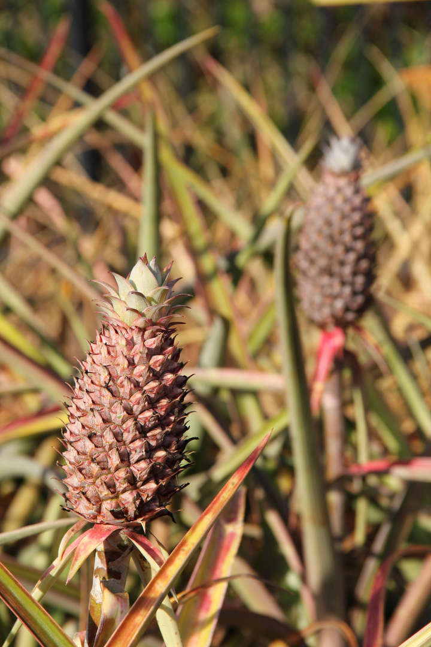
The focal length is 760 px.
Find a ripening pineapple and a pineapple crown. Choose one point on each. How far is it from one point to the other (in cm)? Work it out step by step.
Ripening pineapple: at (128, 407), depth: about 44.5 cm
Pineapple crown: at (141, 295), depth: about 44.1 cm
Offset in the image plane: about 6.6 cm
Depth offset = 44.5 - 44.1 = 0.4 cm
Distance = sqrt(offset in the image plane^2 + depth offset^2) = sqrt(6.6^2 + 0.4^2) = 6.6 cm
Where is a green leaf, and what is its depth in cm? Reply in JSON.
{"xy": [304, 448], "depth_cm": 59.2}
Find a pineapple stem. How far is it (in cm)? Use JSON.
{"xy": [334, 450], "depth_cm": 72.5}
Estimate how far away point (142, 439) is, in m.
0.446
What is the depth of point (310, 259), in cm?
72.9
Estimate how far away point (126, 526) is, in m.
0.449
